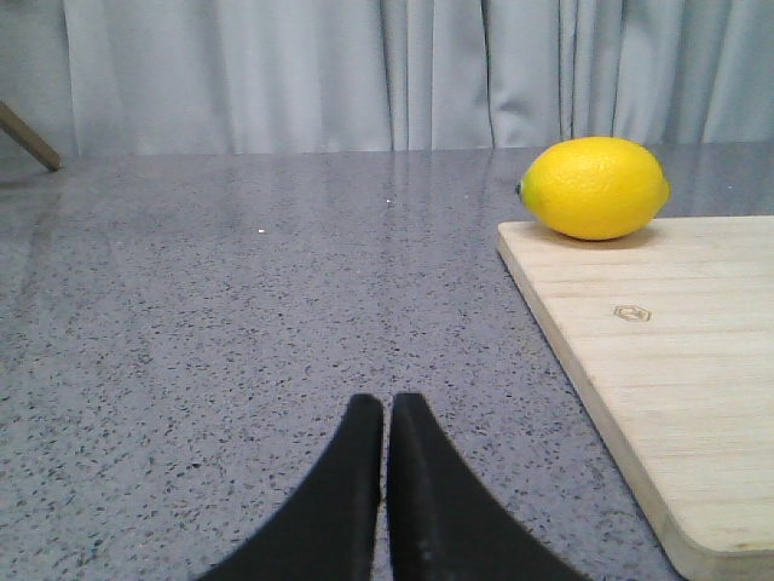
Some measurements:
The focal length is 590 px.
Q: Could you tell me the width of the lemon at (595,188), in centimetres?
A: The true width of the lemon at (595,188) is 6 cm.
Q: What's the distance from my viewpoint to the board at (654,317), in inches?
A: The depth of the board at (654,317) is 11 in.
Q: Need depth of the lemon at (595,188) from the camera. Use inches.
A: In camera coordinates, the lemon at (595,188) has a depth of 14 in.
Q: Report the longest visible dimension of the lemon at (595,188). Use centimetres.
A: The estimate for the length of the lemon at (595,188) is 9 cm.
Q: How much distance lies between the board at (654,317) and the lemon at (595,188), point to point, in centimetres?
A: The board at (654,317) and the lemon at (595,188) are 9 cm apart.
